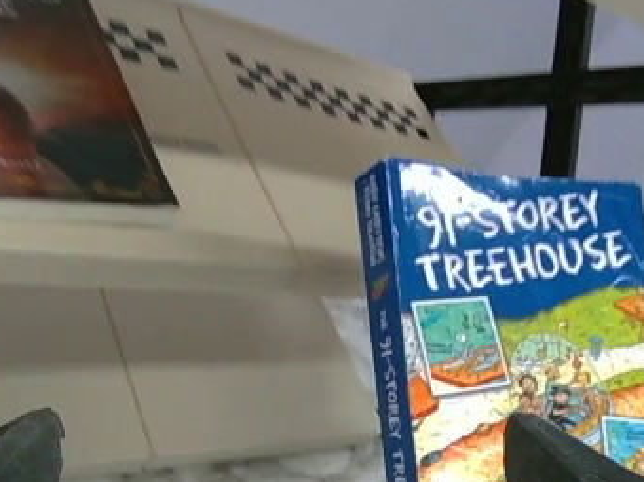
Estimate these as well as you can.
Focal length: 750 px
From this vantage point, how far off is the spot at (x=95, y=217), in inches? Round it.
approx. 13 inches

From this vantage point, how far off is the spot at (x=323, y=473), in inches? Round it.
approx. 24 inches

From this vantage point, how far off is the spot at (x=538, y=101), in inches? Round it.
approx. 23 inches

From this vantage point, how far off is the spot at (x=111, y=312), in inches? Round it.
approx. 23 inches

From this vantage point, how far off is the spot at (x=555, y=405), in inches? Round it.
approx. 12 inches

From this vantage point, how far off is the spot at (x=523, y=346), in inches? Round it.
approx. 12 inches

